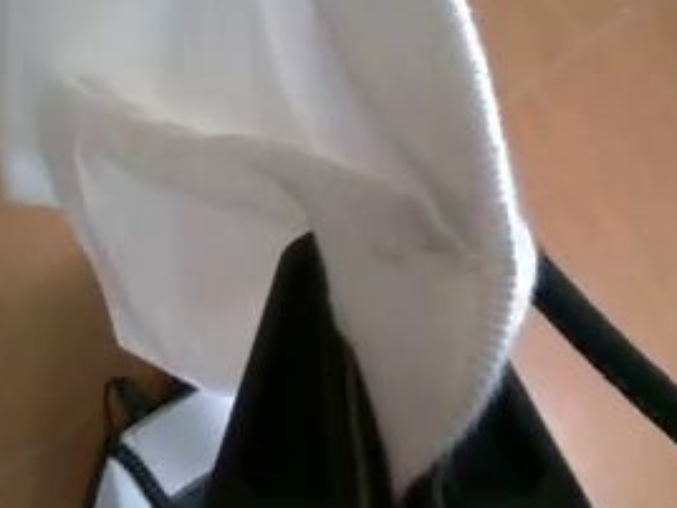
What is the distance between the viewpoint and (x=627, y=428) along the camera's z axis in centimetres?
144.5

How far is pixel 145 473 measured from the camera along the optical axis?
967 millimetres

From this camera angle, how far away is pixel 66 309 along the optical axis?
46.98 inches

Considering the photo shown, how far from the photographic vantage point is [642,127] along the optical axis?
146.3 cm

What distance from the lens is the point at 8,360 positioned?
117.0 centimetres

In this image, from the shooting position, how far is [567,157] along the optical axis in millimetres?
1421

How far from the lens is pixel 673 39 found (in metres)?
1.480
